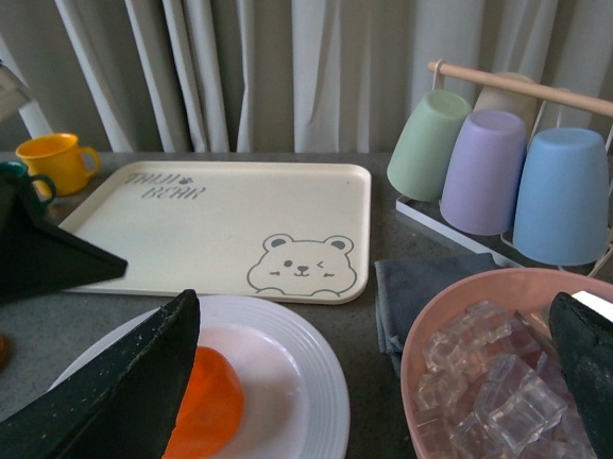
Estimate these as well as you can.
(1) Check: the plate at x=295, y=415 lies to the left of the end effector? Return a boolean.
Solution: True
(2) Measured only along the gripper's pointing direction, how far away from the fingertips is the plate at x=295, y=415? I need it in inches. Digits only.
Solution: 4.4
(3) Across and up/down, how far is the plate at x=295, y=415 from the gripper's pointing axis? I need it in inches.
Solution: 1.6 to the left and 8.4 down
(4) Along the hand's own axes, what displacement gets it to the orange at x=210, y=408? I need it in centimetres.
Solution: 9.2 to the left, 17.8 down and 9.4 forward
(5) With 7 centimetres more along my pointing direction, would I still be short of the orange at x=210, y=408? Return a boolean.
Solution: True
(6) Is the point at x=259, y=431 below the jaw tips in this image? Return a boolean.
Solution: True
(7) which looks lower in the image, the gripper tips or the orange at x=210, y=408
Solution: The orange at x=210, y=408
